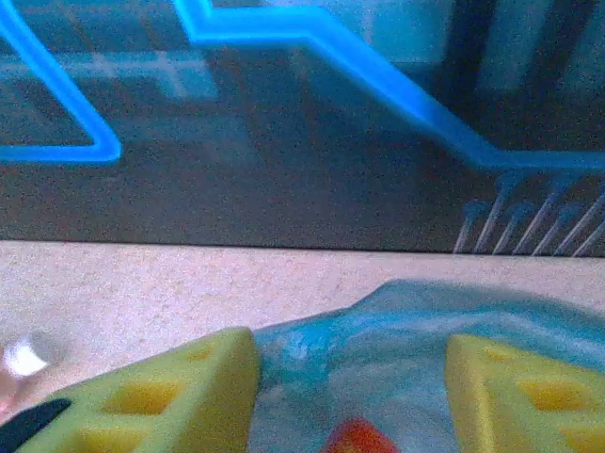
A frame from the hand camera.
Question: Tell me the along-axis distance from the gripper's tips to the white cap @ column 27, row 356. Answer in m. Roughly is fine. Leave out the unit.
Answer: 0.17

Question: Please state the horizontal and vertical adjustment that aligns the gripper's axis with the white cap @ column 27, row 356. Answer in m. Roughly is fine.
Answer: 0.26 left, 0.19 down

